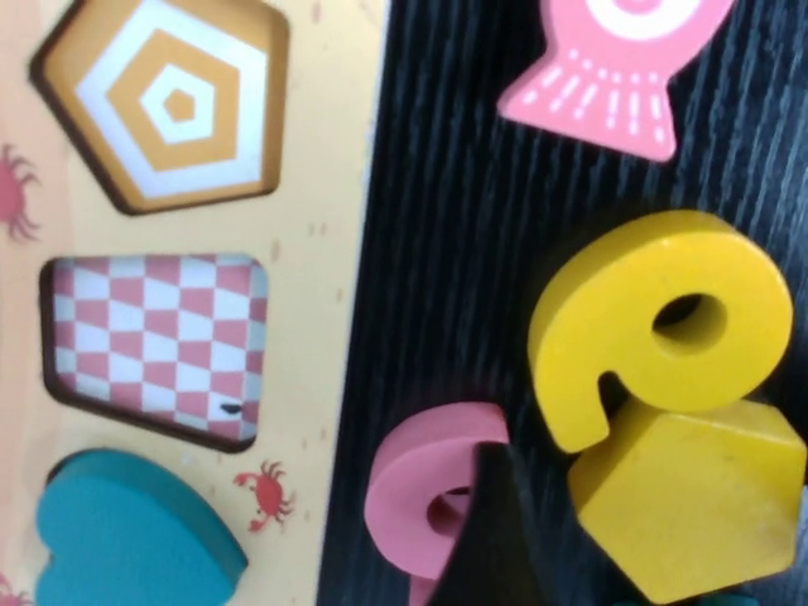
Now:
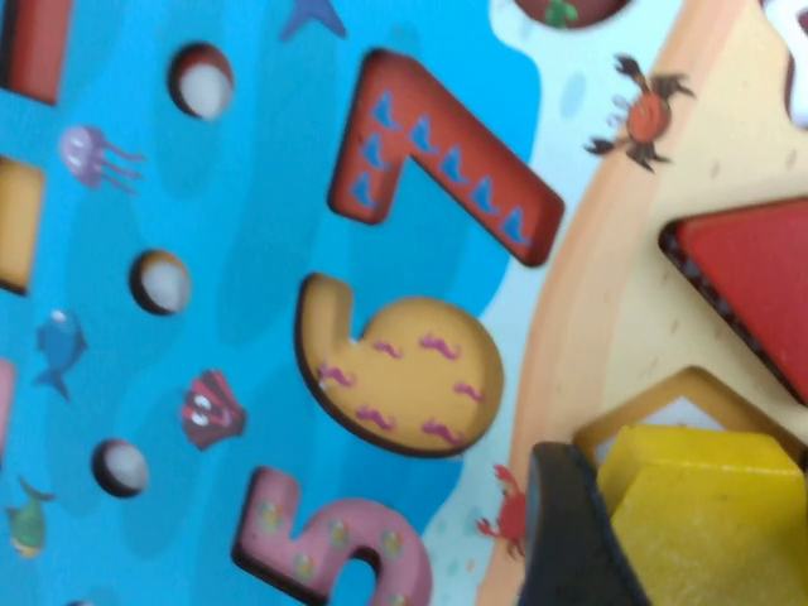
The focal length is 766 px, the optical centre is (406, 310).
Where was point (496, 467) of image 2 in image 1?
out of view
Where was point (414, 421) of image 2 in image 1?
out of view
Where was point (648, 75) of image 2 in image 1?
out of view
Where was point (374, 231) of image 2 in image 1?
out of view
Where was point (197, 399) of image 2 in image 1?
out of view
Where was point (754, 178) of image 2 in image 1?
out of view
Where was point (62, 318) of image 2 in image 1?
out of view
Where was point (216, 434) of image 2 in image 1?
out of view
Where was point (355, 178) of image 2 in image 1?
out of view
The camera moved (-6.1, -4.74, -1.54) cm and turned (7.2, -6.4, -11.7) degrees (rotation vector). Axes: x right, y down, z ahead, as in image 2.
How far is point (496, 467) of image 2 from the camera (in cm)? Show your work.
Same point in image 1: out of view, so can't triangulate
Depth by eye ≈ 13.2 cm
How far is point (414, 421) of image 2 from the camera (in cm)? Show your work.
Same point in image 1: out of view, so can't triangulate
Depth by eye ≈ 13.5 cm
